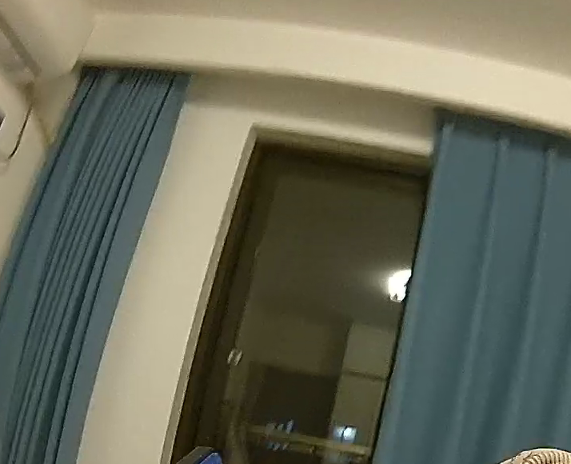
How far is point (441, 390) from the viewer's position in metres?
1.637

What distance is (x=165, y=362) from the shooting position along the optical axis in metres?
1.901

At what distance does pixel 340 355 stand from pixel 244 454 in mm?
461

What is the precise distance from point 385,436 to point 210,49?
1404mm

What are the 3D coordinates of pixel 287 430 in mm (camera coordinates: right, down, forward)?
(-1, 648, 1889)

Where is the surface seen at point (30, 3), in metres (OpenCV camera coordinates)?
(-0.788, -0.713, 1.621)

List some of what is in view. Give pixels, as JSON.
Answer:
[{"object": "dark window", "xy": [315, 335]}]

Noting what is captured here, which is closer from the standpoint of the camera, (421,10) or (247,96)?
(421,10)

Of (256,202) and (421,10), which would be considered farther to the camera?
(256,202)

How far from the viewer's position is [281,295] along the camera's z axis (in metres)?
2.053

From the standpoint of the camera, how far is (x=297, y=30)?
2.018 m

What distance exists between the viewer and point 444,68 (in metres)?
1.903

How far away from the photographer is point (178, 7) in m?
2.047

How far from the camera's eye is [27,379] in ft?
5.949

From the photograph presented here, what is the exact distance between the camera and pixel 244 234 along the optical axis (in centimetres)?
214.1

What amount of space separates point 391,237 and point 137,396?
3.334ft

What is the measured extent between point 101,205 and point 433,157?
1.135 m

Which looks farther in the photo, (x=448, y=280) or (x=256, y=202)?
(x=256, y=202)
